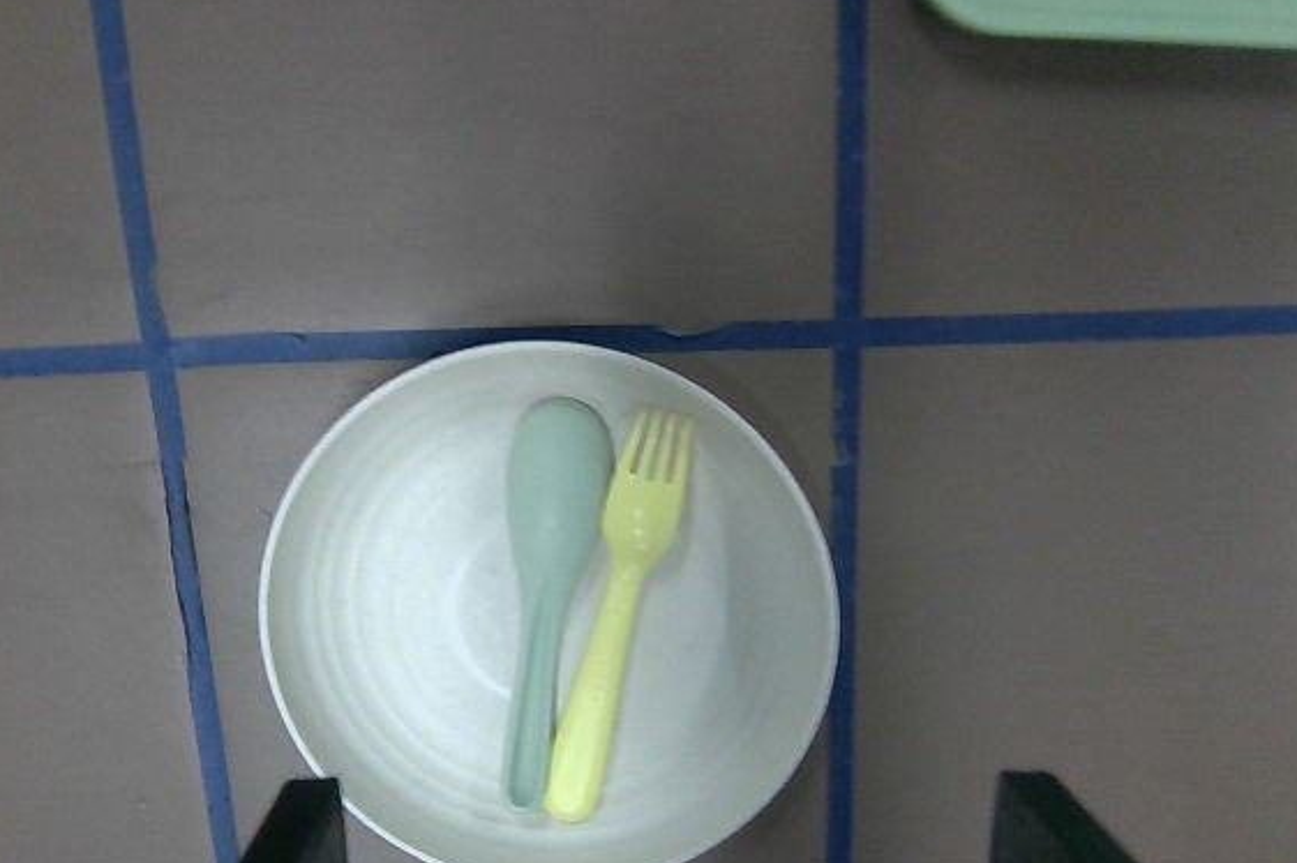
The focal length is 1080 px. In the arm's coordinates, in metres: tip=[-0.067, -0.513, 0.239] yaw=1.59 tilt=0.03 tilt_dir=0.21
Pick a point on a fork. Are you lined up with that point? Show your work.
Fork: at (640, 518)
Going straight down, the gripper lands at: (632, 504)
Error right in the picture ≈ 0.003 m
Error up in the picture ≈ -0.005 m
Picture right, in the arm's axes = (cos(yaw), sin(yaw)) = (cos(1.59), sin(1.59)) = (-0.019, 1.000)
Picture up, in the arm's axes = (-sin(yaw), cos(yaw)) = (-1.000, -0.019)
Move = error right × picture right + error up × picture up = 0.003 × (-0.019, 1.000) + (-0.005) × (-1.000, -0.019) = (0.005, 0.003) m
Target = tip + move = (-0.067, -0.513) + (0.005, 0.003) = (-0.062, -0.510) m
Length of the move = √(0.005² + 0.003²) = 0.006 m
Lined up (within 0.02 m)? 0.006 < 0.02, so yes
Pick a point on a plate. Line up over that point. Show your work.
Plate: at (388, 594)
Going straight down, the gripper lands at: (632, 504)
Error right in the picture ≈ -0.089 m
Error up in the picture ≈ -0.035 m
Picture right, in the arm's axes = (cos(yaw), sin(yaw)) = (cos(1.59), sin(1.59)) = (-0.019, 1.000)
Picture up, in the arm's axes = (-sin(yaw), cos(yaw)) = (-1.000, -0.019)
Move = error right × picture right + error up × picture up = -0.089 × (-0.019, 1.000) + (-0.035) × (-1.000, -0.019) = (0.037, -0.088) m
Target = tip + move = (-0.067, -0.513) + (0.037, -0.088) = (-0.030, -0.601) m
Length of the move = √(0.037² + (-0.088)²) = 0.095 m
Lined up before the move (within 0.02 m)? 0.095 ≥ 0.02, so no
